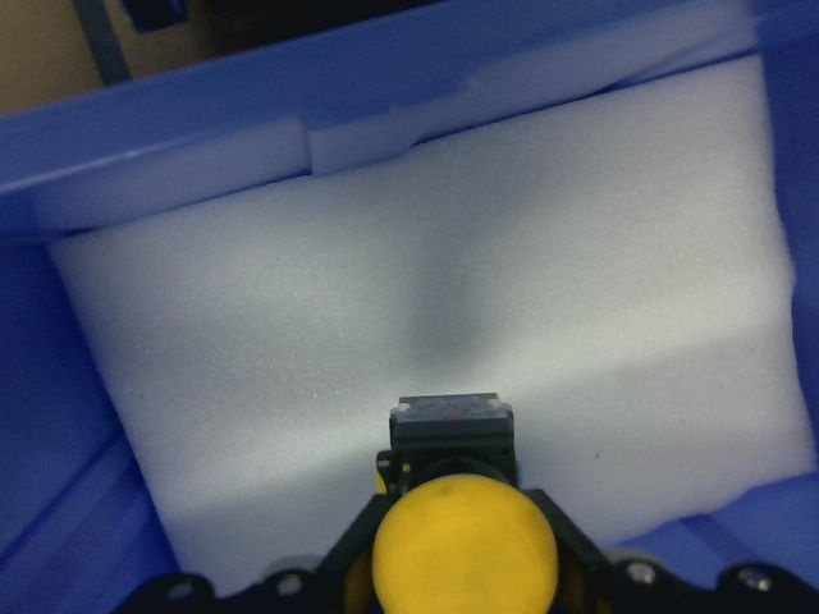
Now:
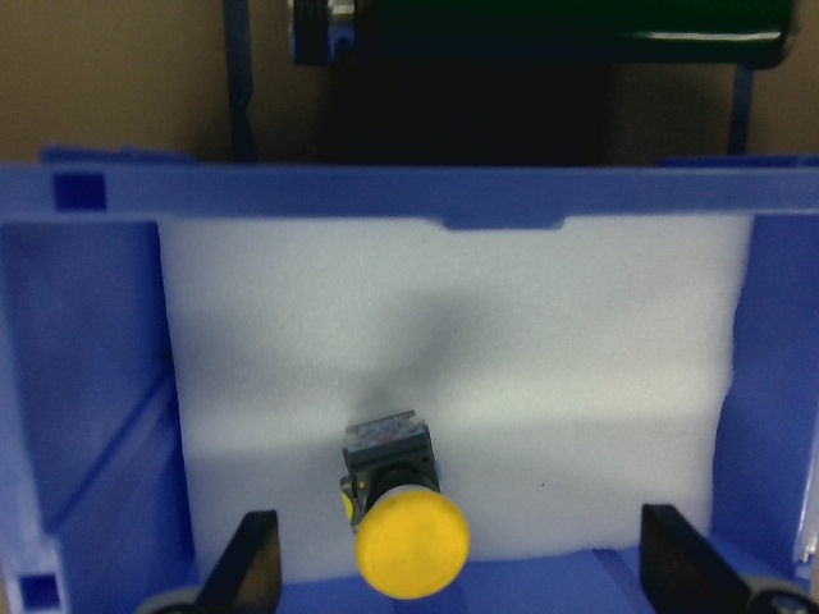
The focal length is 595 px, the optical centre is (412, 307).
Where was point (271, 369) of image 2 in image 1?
[236, 397]
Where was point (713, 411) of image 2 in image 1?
[781, 316]
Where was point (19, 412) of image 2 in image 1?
out of view
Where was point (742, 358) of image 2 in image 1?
[799, 243]
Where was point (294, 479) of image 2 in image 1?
[300, 519]
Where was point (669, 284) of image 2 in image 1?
[683, 177]
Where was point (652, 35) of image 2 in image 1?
out of view
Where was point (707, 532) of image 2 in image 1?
[812, 467]
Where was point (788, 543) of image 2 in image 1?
out of view
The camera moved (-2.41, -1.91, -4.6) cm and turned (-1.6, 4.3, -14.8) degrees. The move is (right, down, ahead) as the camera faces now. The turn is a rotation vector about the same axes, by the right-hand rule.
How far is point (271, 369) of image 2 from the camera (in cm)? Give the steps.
Match in image 1: (236, 397)
Lens distortion: small
Corrected for the turn = (236, 397) rotated by (1.6, -4.3, 14.8) degrees = (172, 328)
Parallax in x = 172 - 271 = -99 px
Pixels from centre = 172 - 412 = -240 px
Depth = (focal length * move right - pixels from centre * move ahead) / parallax = (595 * (-2.41) - (-240) * (-4.6)) / (-99) = (-1433.95 - 1104) / (-99) = -2537.95 / (-99) = 25.6 cm
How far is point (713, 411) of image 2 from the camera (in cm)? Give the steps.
Match in image 1: (781, 316)
Lens distortion: small
Corrected for the turn = (781, 316) rotated by (1.6, -4.3, 14.8) degrees = (710, 384)
Parallax in y = 384 - 411 = -27 px
Pixels from centre = 384 - 307 = 77 px
Depth = (focal length * move down - pixels from centre * move ahead) / parallax = (595 * (-1.91) - 77 * (-4.6)) / (-27) = (-1136.45 - (-354.2)) / (-27) = -782.25 / (-27) = 29.0 cm
